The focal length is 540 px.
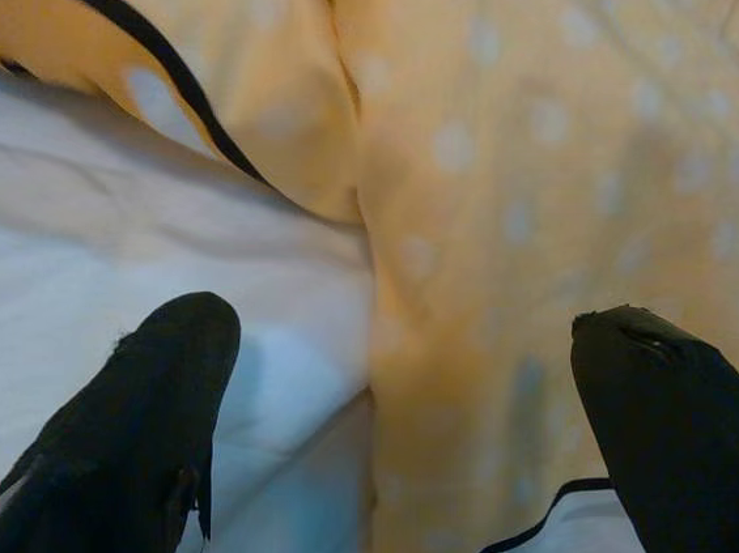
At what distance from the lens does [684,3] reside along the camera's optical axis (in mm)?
184

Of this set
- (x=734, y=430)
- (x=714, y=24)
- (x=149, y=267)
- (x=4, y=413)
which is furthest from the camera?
(x=714, y=24)

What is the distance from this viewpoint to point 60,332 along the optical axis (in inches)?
5.63

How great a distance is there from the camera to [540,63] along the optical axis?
13.3 cm

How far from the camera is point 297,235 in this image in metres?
0.174

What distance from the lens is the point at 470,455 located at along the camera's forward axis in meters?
0.157

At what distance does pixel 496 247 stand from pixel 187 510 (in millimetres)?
93

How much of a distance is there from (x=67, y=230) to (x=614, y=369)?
0.152 meters

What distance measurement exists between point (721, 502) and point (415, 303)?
8.5 cm

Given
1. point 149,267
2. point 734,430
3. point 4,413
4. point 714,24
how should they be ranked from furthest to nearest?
1. point 714,24
2. point 149,267
3. point 4,413
4. point 734,430

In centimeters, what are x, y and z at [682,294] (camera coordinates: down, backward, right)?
(0.6, -16.9, 9.9)

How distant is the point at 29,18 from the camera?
4.92 inches

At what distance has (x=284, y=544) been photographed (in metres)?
0.164

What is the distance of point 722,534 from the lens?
0.208 feet

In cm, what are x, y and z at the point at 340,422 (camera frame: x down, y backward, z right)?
(4.6, -16.4, -0.9)

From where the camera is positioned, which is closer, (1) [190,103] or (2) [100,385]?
(2) [100,385]

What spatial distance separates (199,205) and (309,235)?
0.037m

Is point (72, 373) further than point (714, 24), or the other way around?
point (714, 24)

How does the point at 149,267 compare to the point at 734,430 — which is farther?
the point at 149,267

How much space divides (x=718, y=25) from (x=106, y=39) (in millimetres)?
196

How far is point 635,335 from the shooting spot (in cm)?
8.5

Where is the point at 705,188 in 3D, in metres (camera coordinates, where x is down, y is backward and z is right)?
(-0.026, -0.160, 0.100)

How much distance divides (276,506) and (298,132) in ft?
0.355
